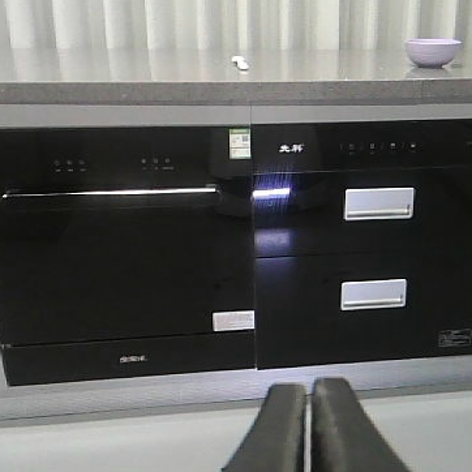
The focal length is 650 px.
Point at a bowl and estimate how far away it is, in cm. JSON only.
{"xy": [434, 52], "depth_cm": 150.3}
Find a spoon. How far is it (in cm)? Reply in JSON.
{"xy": [241, 63], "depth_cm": 153.3}
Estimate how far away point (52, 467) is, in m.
1.454
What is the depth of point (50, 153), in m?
1.333
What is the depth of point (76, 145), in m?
1.336
